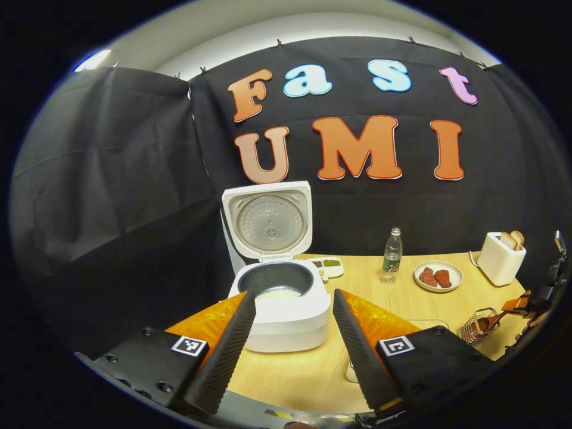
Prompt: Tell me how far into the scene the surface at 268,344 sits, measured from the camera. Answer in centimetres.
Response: 33.5 cm.

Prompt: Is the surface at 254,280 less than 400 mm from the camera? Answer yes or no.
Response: No.

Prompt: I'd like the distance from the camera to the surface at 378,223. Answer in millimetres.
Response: 756 mm.

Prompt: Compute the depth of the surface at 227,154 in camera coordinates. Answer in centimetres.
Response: 106.3 cm.

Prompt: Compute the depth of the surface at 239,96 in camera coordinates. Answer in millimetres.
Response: 870 mm.

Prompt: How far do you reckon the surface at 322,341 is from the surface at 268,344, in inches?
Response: 4.9 in.

